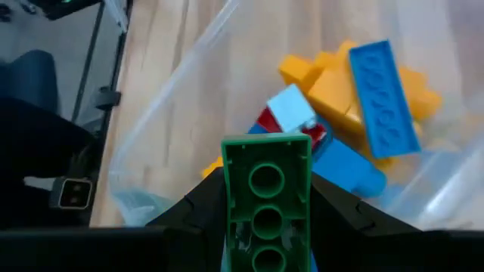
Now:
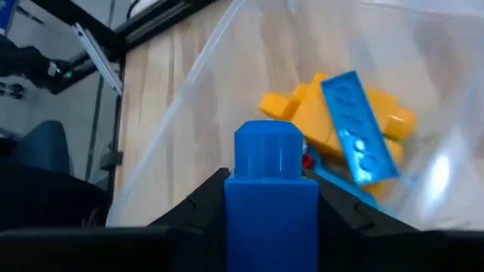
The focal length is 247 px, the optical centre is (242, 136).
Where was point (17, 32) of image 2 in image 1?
out of view
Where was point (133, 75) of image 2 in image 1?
[140, 15]
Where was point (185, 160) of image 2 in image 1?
[188, 111]
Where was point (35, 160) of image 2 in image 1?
[22, 90]
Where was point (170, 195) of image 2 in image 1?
[168, 143]
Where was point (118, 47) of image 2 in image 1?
out of view
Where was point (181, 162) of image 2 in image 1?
[183, 112]
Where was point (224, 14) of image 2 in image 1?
out of view
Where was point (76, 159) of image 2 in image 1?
[65, 97]
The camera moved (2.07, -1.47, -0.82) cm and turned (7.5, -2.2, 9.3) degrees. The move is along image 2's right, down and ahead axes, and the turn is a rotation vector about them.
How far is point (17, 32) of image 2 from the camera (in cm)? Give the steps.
Match in image 1: out of view, so can't triangulate
Depth ≈ 298.3 cm
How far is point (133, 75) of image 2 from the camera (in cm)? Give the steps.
Match in image 1: (140, 15)
Lens distortion: small
Corrected for the turn = (140, 15) rotated by (-7.5, 2.2, -9.3) degrees = (141, 70)
Parallax in x = 141 - 133 = 8 px, too small to triangulate
Depth ≈ 52.0 cm
